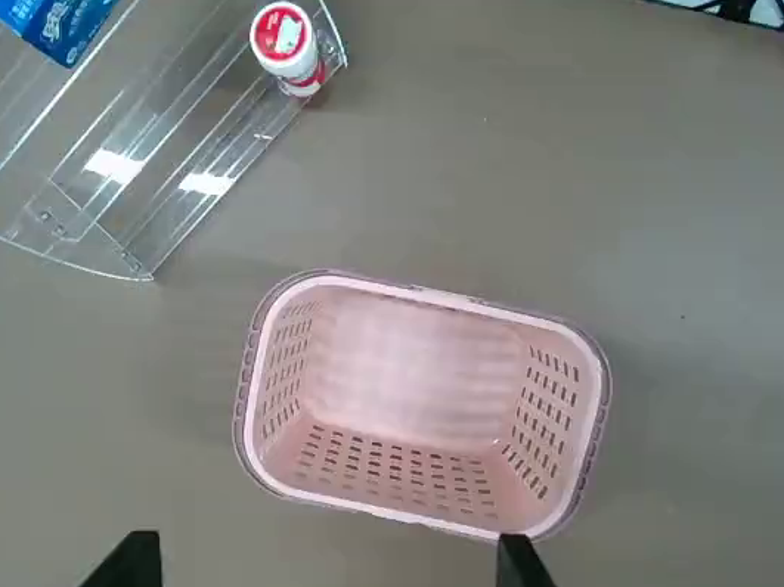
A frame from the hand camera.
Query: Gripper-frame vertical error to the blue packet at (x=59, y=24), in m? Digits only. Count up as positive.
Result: +0.243
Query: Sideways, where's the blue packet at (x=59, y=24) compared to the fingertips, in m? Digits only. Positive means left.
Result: +0.200
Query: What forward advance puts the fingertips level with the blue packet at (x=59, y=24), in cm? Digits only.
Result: 25.5
